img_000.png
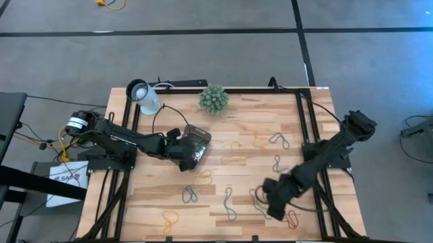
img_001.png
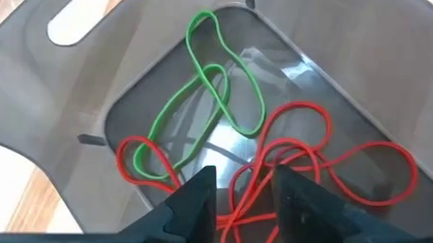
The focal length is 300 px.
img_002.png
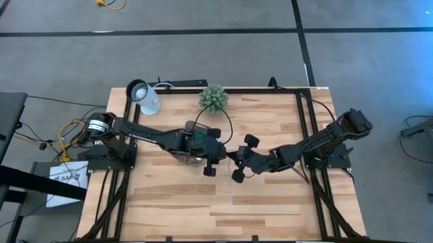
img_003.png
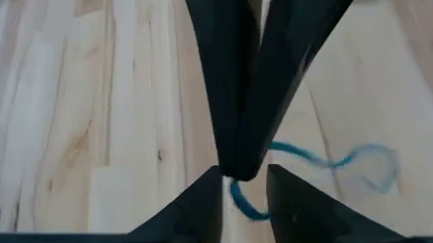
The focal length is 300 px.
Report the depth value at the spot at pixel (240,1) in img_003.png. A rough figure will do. About 84 mm
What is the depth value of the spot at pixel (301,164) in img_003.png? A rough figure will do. About 247 mm
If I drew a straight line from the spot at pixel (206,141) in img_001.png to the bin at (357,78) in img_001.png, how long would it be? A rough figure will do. About 90 mm
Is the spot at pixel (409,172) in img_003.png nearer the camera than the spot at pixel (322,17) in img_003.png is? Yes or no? No
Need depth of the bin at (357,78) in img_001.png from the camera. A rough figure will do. About 161 mm
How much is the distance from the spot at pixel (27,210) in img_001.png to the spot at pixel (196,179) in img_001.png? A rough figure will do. About 160 mm
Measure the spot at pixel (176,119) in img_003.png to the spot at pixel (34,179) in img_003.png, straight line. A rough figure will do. About 163 mm
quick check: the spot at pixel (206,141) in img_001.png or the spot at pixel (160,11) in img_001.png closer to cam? The spot at pixel (206,141) in img_001.png
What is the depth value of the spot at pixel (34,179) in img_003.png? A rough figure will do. About 309 mm
